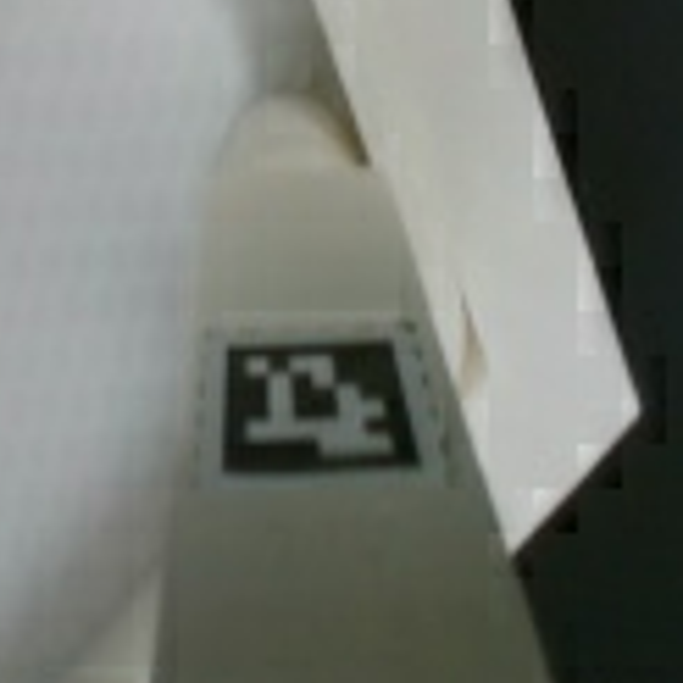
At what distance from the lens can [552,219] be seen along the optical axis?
156mm

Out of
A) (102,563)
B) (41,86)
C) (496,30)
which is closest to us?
(496,30)

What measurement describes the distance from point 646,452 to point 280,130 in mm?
93

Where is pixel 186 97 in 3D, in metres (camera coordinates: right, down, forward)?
(-0.031, -0.028, 0.173)

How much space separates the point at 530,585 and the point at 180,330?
0.279 ft

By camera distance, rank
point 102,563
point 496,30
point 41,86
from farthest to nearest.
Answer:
point 102,563, point 41,86, point 496,30

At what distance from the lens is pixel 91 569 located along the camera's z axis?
0.191 m

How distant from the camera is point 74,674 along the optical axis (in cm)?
19.4

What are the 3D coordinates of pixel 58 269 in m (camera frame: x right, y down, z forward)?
(-0.059, -0.008, 0.177)

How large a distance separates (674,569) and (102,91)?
13.9 cm

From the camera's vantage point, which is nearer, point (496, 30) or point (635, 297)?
point (496, 30)

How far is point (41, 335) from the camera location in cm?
18.0

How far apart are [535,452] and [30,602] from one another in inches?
4.33

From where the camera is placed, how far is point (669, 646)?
0.686 ft

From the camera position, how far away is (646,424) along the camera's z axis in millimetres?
198

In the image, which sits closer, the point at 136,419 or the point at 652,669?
the point at 136,419

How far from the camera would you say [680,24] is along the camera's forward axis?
0.592 feet

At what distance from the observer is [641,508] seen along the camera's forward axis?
0.201 meters

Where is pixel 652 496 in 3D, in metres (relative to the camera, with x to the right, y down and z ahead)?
(0.068, 0.019, 0.201)

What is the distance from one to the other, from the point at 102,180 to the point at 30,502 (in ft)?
0.145

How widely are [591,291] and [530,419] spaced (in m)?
0.017

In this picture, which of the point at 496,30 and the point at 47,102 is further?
the point at 47,102

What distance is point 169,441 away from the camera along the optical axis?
0.187 m
